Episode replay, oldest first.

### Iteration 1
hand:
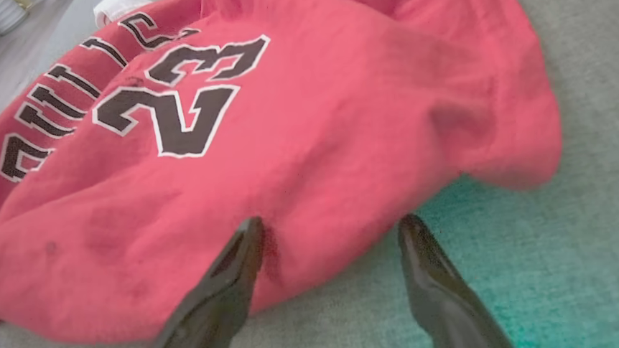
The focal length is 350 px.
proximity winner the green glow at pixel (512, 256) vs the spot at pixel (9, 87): the green glow at pixel (512, 256)

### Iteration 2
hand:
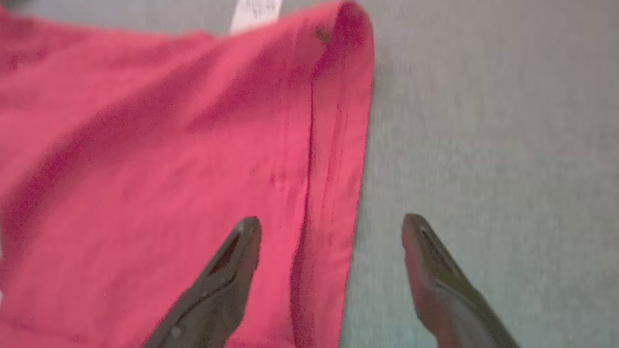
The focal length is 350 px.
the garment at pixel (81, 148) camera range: 17.8 centimeters
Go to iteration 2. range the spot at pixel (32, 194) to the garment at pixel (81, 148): 3.0 centimeters
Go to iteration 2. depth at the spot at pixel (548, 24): 21.4 centimeters
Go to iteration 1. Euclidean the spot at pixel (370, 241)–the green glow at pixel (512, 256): 3.9 centimeters
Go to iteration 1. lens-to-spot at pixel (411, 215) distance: 10.2 centimeters
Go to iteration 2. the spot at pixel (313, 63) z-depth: 18.3 centimeters
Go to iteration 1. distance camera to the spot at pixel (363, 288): 10.4 centimeters
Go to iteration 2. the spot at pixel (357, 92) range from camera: 19.2 centimeters
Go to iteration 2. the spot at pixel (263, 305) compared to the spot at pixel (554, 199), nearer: the spot at pixel (263, 305)
